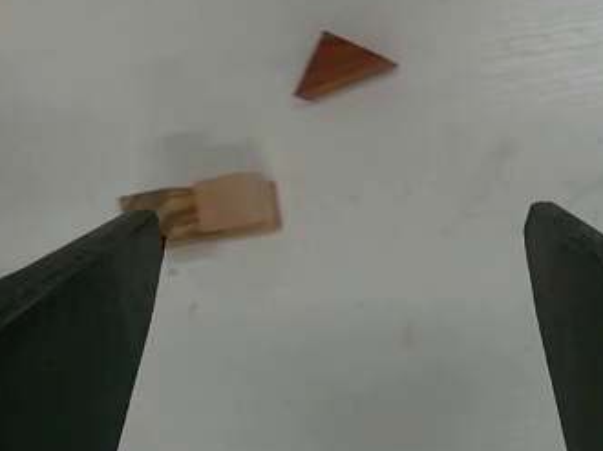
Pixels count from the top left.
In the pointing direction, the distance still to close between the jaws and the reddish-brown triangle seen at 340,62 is 8.2in.
